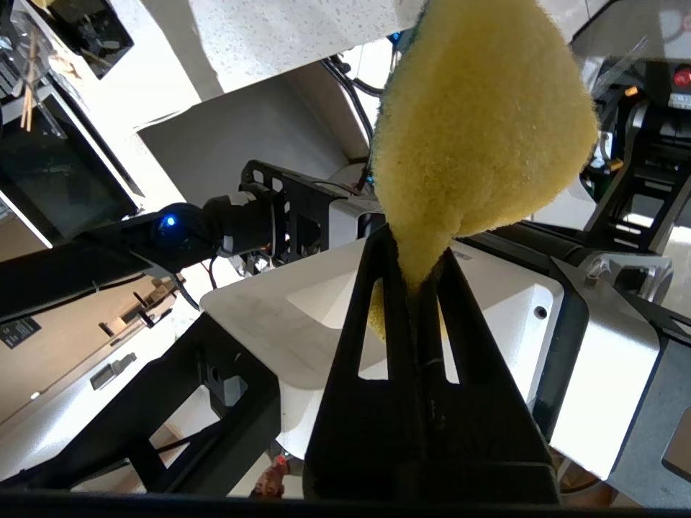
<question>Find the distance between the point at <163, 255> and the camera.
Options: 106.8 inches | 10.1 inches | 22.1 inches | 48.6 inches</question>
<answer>22.1 inches</answer>
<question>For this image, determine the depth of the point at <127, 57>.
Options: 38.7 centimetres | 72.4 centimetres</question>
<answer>72.4 centimetres</answer>
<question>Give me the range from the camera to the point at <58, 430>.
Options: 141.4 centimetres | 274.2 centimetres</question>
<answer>274.2 centimetres</answer>
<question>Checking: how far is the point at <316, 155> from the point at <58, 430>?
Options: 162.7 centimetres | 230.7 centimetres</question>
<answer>230.7 centimetres</answer>
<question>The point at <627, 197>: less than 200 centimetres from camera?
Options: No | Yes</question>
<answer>Yes</answer>
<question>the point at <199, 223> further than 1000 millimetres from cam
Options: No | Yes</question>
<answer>No</answer>
